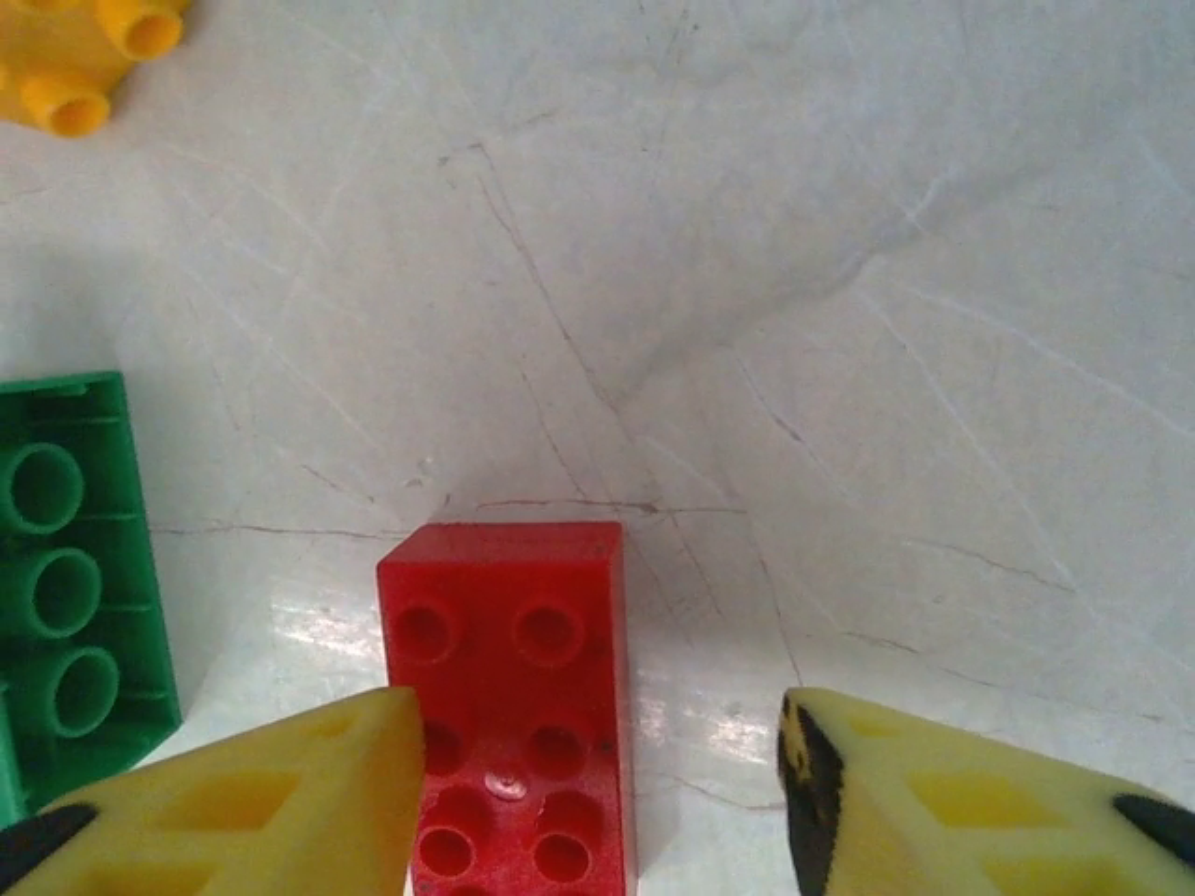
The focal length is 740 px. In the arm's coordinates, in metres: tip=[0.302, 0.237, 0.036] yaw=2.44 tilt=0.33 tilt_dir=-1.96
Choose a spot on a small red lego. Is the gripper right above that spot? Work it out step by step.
Small red lego: at (505, 630)
Going straight down, the gripper lands at: (603, 711)
Offset right in the picture ≈ -0.013 m
Offset up in the picture ≈ 0.012 m
Picture right, in the arm's axes = (cos(yaw), sin(yaw)) = (cos(2.44), sin(2.44)) = (-0.764, 0.645)
Picture up, in the arm's axes = (-sin(yaw), cos(yaw)) = (-0.645, -0.764)
Move = offset right * picture right + offset up * picture up = -0.013 * (-0.764, 0.645) + 0.012 * (-0.645, -0.764) = (0.002, -0.018) m
New position = tip + move = (0.302, 0.237) + (0.002, -0.018) = (0.304, 0.219) m
Length of the move = sqrt(0.002^2 + (-0.018)^2) = 0.018 m
Lined up (within 0.02 m)? 0.018 < 0.02, so yes
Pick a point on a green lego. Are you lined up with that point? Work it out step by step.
Green lego: at (88, 699)
Going straight down, the gripper lands at: (603, 711)
Offset right in the picture ≈ -0.081 m
Offset up in the picture ≈ -0.006 m
Picture right, in the arm's axes = (cos(yaw), sin(yaw)) = (cos(2.44), sin(2.44)) = (-0.764, 0.645)
Picture up, in the arm's axes = (-sin(yaw), cos(yaw)) = (-0.645, -0.764)
Move = offset right * picture right + offset up * picture up = -0.081 * (-0.764, 0.645) + (-0.006) * (-0.645, -0.764) = (0.066, -0.048) m
New position = tip + move = (0.302, 0.237) + (0.066, -0.048) = (0.368, 0.189) m
Length of the move = sqrt(0.066^2 + (-0.048)^2) = 0.082 m
Lined up (within 0.02 m)? 0.082 >= 0.02, so no
